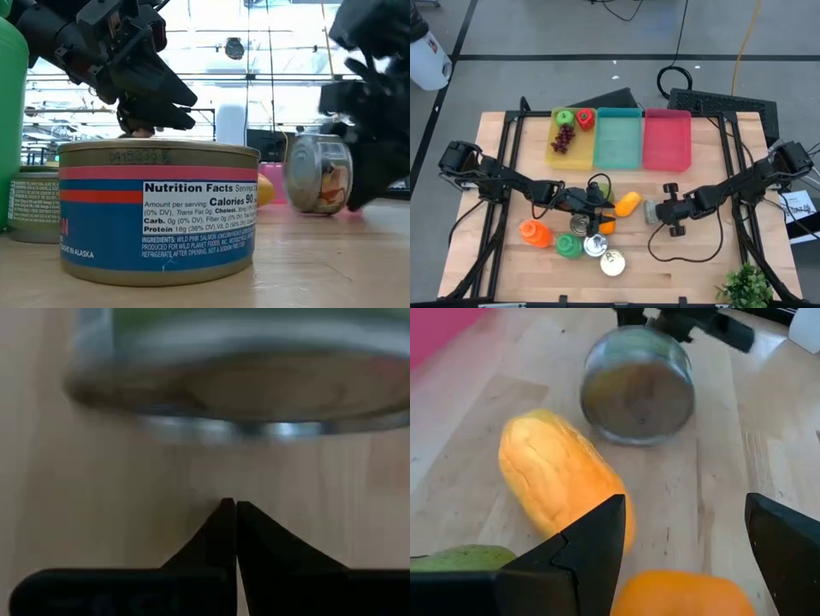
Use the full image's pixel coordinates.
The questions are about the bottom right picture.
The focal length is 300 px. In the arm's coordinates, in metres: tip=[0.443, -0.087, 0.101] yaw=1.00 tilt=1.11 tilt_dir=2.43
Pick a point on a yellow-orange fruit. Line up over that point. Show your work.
Yellow-orange fruit: pixel (558, 482)
Where the gripper would land: (628, 591)
Gap right in the image ≈ -0.051 m
Gap up in the image ≈ 0.037 m
Image right, in the arm's axes = (cos(yaw), sin(yaw)) = (cos(1.00), sin(1.00)) = (0.540, 0.841)
Image up, in the arm's axes = (-sin(yaw), cos(yaw)) = (-0.841, 0.540)
Move = gap right × image right + gap up × image up = -0.051 × (0.540, 0.841) + 0.037 × (-0.841, 0.540) = (-0.059, -0.023) m
New position = tip + move = (0.443, -0.087) + (-0.059, -0.023) = (0.384, -0.110) m
Distance to move = √((-0.059)² + (-0.023)²) = 0.063 m
Lined up already (within 0.02 m)? 0.063 ≥ 0.02, so no
